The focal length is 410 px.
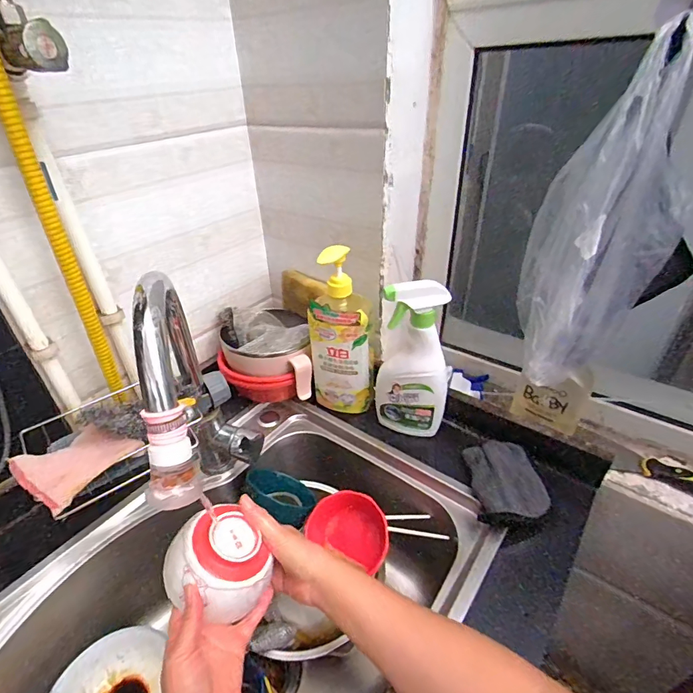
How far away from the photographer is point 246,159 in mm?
659

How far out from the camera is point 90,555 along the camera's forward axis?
1.552ft

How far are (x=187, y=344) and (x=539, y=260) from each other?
1.405 ft

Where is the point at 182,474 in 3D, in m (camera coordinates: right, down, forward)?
(-0.123, 0.096, 0.295)

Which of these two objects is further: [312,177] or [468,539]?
[312,177]

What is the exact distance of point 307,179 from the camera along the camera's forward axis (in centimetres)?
63.3

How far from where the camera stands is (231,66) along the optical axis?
587 mm

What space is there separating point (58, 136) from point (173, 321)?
24.5cm

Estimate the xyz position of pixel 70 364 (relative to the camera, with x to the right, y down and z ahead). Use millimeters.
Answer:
(-368, 24, 518)

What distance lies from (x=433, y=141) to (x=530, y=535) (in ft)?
1.720

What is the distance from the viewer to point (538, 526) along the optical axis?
478 millimetres

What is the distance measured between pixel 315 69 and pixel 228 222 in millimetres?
261

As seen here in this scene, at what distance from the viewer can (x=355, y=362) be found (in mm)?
604

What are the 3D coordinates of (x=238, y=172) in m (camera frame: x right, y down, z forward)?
(-0.178, -0.283, 0.660)

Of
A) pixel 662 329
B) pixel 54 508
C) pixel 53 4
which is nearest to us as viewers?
pixel 54 508

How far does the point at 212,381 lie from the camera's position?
503mm

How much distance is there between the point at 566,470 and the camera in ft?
1.807

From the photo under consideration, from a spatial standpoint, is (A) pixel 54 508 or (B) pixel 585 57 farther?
(B) pixel 585 57

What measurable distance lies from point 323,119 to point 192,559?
564mm

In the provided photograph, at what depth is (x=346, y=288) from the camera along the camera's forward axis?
1.875ft

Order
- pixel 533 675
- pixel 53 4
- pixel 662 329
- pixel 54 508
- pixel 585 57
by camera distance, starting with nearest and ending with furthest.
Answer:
pixel 533 675
pixel 54 508
pixel 53 4
pixel 585 57
pixel 662 329

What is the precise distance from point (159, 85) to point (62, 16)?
118 mm

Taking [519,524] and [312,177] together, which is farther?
[312,177]
